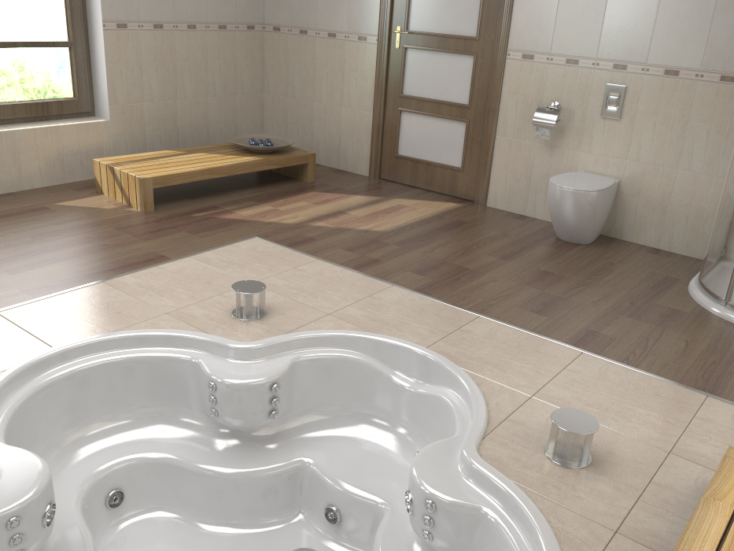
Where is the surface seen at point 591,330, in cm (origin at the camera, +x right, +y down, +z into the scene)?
(102, 25, 316)

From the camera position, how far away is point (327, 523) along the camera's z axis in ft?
8.92

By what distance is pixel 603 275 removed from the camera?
384cm

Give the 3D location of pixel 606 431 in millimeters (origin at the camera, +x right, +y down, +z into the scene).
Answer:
(824, 538, 2396)

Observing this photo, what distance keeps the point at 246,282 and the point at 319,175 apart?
103 inches

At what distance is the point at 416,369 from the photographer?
286cm

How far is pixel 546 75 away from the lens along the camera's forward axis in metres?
4.50

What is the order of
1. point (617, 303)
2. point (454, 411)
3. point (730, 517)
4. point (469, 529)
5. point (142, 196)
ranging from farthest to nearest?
1. point (142, 196)
2. point (617, 303)
3. point (454, 411)
4. point (469, 529)
5. point (730, 517)

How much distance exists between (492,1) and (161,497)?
3646mm

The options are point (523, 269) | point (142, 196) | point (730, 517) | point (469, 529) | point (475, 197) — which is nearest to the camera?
point (730, 517)

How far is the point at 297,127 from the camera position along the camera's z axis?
5.95m

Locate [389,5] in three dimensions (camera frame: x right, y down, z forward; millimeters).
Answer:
(165, -1954, 5075)

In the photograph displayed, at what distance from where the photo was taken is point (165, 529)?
8.90ft

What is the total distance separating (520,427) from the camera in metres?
2.39

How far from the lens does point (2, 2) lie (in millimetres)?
4411

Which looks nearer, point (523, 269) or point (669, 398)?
point (669, 398)

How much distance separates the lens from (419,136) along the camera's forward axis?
525 cm

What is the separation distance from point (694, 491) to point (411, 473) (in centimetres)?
86

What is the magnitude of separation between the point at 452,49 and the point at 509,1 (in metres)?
0.52

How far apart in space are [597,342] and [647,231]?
1.60 m

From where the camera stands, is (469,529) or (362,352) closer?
(469,529)

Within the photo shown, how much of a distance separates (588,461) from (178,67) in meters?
4.37
